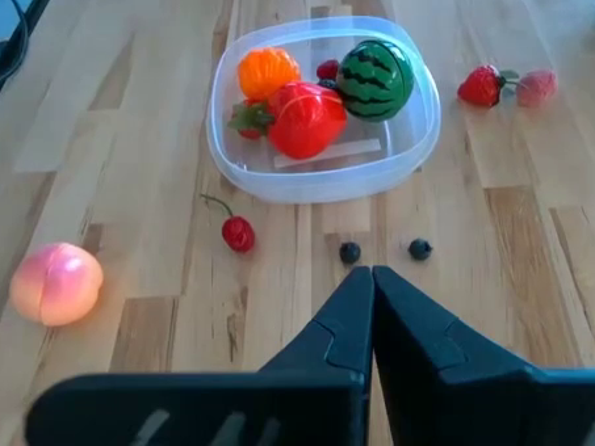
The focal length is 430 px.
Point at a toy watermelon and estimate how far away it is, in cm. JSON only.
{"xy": [374, 80], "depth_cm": 31.6}
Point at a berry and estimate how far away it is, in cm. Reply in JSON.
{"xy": [419, 248], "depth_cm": 29.8}
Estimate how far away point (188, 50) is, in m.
0.445
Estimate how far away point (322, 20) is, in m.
0.452
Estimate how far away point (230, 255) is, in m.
0.312
